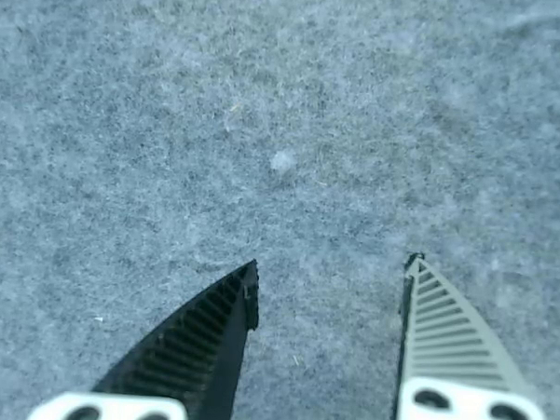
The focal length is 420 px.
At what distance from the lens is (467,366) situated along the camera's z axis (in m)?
0.081

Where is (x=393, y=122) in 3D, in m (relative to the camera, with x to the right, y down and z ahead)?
(0.036, -0.028, 0.133)

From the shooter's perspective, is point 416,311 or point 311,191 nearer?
point 416,311

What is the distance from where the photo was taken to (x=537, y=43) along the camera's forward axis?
0.125m

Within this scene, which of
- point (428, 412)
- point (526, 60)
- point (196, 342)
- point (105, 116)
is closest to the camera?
point (428, 412)

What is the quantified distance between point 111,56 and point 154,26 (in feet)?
0.060

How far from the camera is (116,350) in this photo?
0.153 metres

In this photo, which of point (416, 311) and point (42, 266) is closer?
point (416, 311)

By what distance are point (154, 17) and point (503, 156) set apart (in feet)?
0.397

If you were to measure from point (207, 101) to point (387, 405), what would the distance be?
0.386 feet

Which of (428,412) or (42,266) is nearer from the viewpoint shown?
(428,412)

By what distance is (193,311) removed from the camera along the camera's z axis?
0.338ft

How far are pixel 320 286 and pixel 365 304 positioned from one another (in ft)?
0.053

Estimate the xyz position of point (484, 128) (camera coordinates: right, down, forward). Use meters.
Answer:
(0.063, -0.025, 0.129)

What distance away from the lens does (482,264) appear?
0.432 ft

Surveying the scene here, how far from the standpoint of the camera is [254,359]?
0.145m

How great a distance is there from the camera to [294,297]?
0.142 meters

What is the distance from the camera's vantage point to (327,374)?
14.1 centimetres

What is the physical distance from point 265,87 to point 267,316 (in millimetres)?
77

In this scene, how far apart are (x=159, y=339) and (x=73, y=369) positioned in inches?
3.43

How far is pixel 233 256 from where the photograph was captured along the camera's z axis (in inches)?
5.66

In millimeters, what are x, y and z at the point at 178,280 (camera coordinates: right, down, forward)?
(-36, 25, 147)

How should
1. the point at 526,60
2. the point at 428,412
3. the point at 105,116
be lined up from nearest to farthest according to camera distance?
the point at 428,412
the point at 526,60
the point at 105,116
